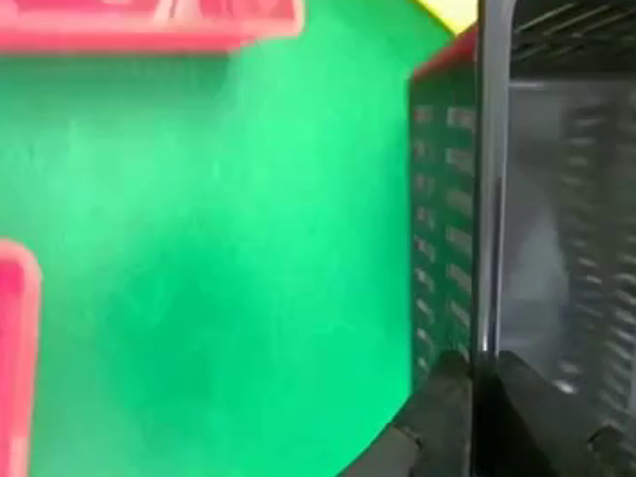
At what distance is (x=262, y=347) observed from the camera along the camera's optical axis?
1.042 feet

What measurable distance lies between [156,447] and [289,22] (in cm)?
21.0

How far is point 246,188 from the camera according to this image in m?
0.322

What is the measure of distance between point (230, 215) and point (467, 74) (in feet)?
0.759

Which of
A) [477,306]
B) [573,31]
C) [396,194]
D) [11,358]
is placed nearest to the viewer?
[477,306]

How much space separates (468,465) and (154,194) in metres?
0.263

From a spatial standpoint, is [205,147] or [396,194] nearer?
[205,147]

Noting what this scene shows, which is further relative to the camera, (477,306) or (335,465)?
(335,465)

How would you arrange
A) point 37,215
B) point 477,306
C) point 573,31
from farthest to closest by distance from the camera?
point 37,215 → point 573,31 → point 477,306

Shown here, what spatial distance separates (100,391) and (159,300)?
1.91 inches

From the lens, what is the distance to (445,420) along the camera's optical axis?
7.2 cm

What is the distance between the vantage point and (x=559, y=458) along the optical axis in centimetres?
6.0

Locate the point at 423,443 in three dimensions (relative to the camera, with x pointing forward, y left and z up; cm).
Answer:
(6.6, -1.2, -2.4)

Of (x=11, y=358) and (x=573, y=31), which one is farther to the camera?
(x=11, y=358)

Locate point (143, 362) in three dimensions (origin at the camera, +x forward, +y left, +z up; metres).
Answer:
(0.293, 0.081, -0.060)

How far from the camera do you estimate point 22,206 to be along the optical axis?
0.914 ft

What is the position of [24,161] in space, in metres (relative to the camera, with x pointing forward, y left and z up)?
(0.280, 0.126, 0.033)

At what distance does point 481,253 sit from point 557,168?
9.1 centimetres

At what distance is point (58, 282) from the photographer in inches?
11.09

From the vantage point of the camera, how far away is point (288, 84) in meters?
0.337

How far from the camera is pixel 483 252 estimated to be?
0.088m

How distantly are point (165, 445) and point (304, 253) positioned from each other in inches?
4.72

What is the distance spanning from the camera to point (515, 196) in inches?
6.43
